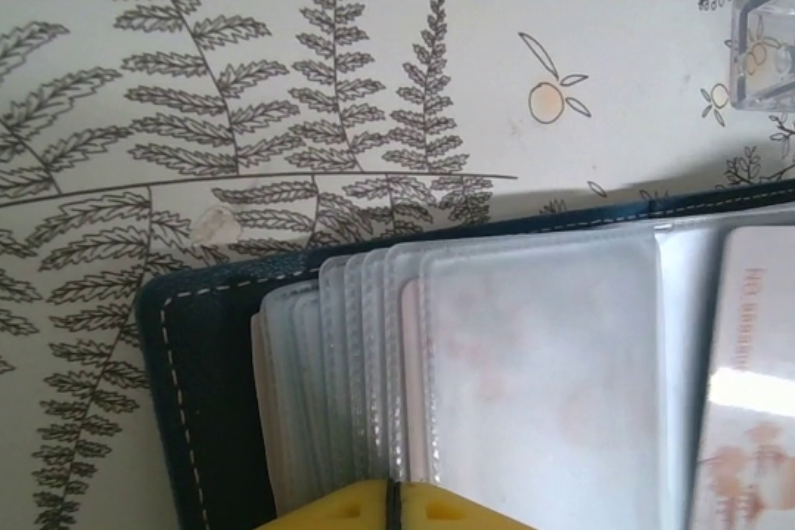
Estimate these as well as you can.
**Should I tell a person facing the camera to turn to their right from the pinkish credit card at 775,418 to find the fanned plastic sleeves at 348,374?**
yes

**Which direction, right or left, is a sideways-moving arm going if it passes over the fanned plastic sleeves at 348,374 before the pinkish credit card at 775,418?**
right

